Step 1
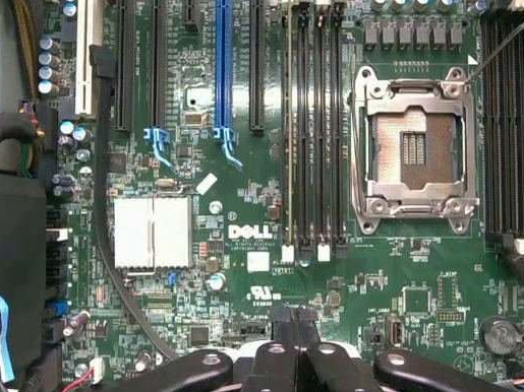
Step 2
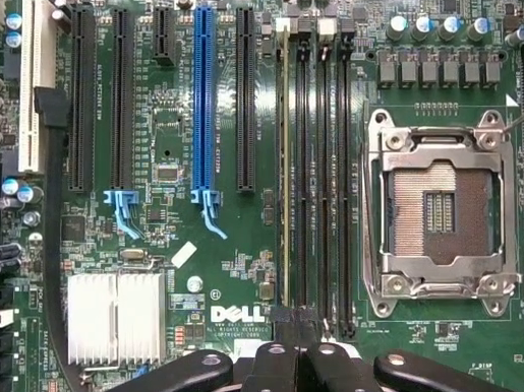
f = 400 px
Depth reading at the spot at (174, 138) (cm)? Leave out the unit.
20.3
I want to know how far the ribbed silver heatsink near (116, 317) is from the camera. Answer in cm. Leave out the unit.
19.2
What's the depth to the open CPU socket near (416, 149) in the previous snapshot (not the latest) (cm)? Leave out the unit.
24.3
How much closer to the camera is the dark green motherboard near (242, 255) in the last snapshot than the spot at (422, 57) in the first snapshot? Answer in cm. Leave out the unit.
4.7
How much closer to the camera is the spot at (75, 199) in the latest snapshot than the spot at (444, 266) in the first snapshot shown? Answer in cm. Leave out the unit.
3.7
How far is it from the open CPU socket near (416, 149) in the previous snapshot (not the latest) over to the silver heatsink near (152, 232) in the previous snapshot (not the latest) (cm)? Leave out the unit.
16.7
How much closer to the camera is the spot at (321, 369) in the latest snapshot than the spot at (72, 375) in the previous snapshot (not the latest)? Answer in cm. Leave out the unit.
14.7
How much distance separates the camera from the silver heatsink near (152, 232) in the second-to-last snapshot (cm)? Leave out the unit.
24.1
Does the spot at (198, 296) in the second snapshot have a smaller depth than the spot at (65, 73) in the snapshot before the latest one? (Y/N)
Y
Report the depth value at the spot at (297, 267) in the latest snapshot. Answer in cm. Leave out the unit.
19.4
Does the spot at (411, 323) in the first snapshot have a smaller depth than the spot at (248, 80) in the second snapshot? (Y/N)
N
